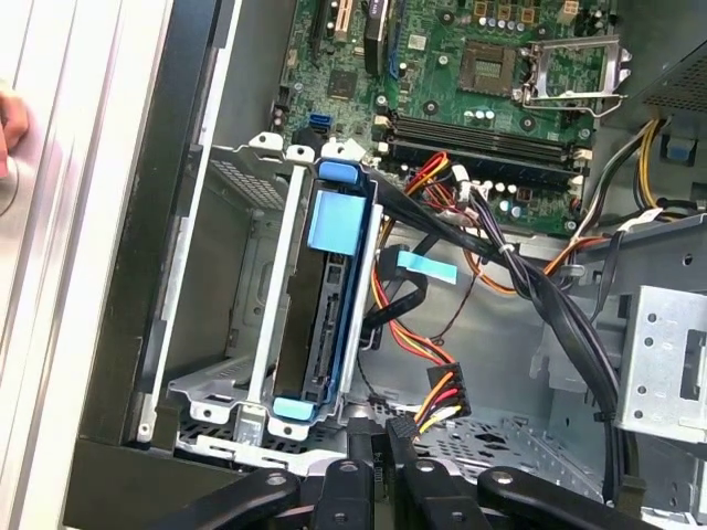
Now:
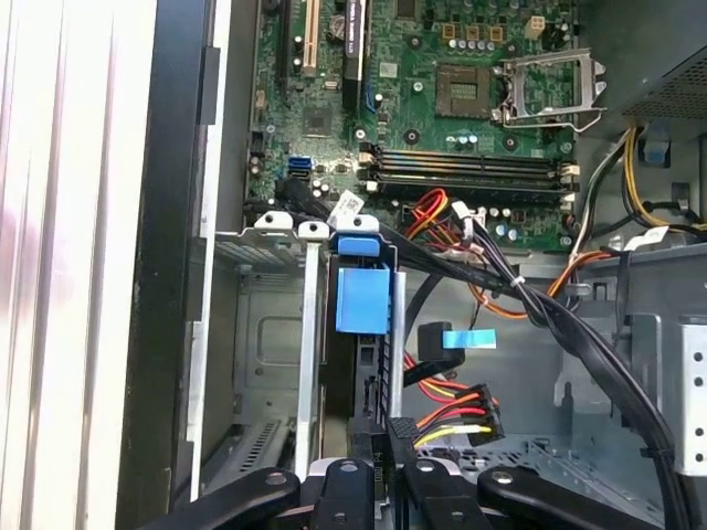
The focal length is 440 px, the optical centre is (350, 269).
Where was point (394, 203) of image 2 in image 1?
[404, 168]
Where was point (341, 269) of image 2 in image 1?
[320, 191]
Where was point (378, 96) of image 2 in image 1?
[402, 65]
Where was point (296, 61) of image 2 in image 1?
[329, 24]
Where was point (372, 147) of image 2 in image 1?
[389, 111]
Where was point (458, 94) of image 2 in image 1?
[482, 71]
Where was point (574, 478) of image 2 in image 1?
[543, 453]
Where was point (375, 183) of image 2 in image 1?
[386, 144]
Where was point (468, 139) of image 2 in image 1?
[485, 115]
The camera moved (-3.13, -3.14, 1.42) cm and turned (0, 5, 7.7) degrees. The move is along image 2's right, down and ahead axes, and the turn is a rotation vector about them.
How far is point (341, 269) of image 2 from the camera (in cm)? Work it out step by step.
Match in image 1: (320, 191)
Lens distortion: small
Without the rotation = (320, 191) rotated by (0, -5, -7.7) degrees = (271, 198)
Shift in y = 198 - 269 = -71 px
Pixels from centre = 198 - 269 = -71 px
Depth = (focal length · move down - pixels from centre · move ahead) / shift = (440 · (-3.14) - (-71) · 1.42) / (-71) = (-1381.6 - (-100.82)) / (-71) = -1280.78 / (-71) = 18.0 cm
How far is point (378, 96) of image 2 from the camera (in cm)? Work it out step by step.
Match in image 1: (402, 65)
Lens distortion: small
Without the rotation = (402, 65) rotated by (0, -5, -7.7) degrees = (336, 63)
Shift in x = 336 - 378 = -42 px
Pixels from centre = 336 - 350 = -14 px
Depth = (focal length · move right - pixels from centre · move ahead) / shift = (440 · (-3.13) - (-14) · 1.42) / (-42) = (-1377.2 - (-19.88)) / (-42) = -1357.32 / (-42) = 32.3 cm
